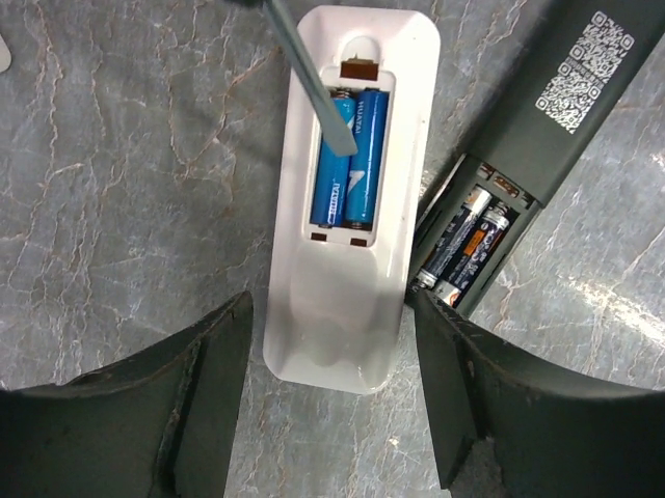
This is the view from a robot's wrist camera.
<question>Which would a vertical shutter slit moving right-to-left across the frame expose first, the black remote at column 582, row 83 or the white remote at column 343, row 311?
1) the white remote
2) the black remote</question>
<answer>2) the black remote</answer>
<question>If a sideways scanning beam hits the white remote at column 343, row 311 after the black remote at column 582, row 83, is it travelling toward the right or left?
1) left
2) right</question>
<answer>1) left</answer>
